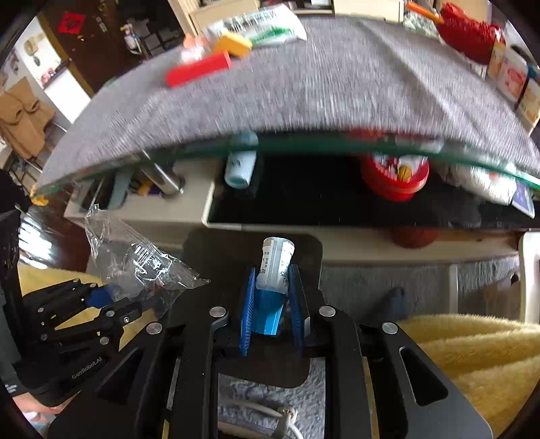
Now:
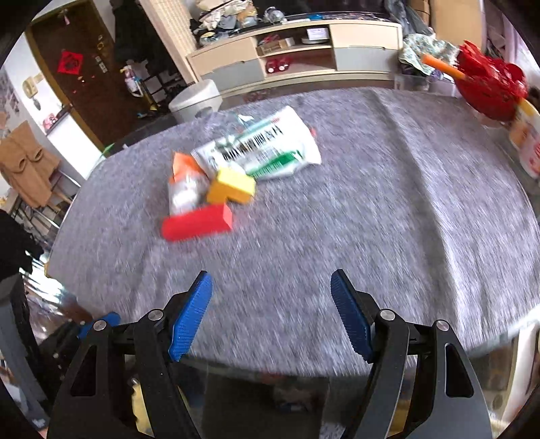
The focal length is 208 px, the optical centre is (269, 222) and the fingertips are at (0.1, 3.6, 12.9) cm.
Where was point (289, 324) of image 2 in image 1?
[276, 98]
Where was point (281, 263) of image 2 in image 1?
[271, 73]
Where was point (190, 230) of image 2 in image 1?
[191, 73]
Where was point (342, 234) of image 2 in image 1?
[323, 62]
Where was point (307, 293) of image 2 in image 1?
[293, 82]
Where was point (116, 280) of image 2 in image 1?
[107, 134]
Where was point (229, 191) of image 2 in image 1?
[231, 44]
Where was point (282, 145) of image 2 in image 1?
[277, 24]
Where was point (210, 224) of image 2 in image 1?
[210, 65]
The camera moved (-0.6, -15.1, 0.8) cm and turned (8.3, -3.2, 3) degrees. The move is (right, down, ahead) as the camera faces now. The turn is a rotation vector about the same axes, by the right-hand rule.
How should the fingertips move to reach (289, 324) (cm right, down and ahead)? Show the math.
Same point in image 1: (276, 98)
Lens distortion: too large to triangulate
Estimated depth ≈ 14.2 cm
Right of the camera ≈ 1.5 cm
Down from the camera ≈ 7.6 cm
From the fingertips = (right, down, depth) - fingertips = (1.5, 7.6, 14.2) - (0.1, 3.6, 12.9) = (1.4, 4.0, 1.3) cm
If I closed now, would that point be between the fingertips? no
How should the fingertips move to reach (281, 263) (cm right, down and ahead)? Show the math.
Same point in image 1: (271, 73)
Lens distortion: too large to triangulate
Estimated depth ≈ 17.0 cm
Right of the camera = (x - centre x) * depth / focal length = (281 - 269) * 17.0 / 208 = 1.0 cm
Down from the camera = (y - centre y) * depth / focal length = (263 - 222) * 17.0 / 208 = 3.4 cm
From the fingertips = (right, down, depth) - fingertips = (1.0, 3.4, 17.0) - (0.1, 3.6, 12.9) = (0.9, -0.2, 4.1) cm
If I closed now, would that point be between the fingertips? no
